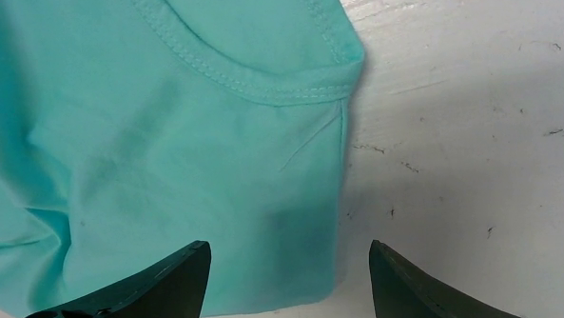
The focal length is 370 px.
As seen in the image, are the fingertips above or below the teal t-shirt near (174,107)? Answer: below
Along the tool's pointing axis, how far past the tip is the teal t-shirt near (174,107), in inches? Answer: about 3.2 inches
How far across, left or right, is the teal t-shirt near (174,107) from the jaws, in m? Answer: left: 0.061 meters
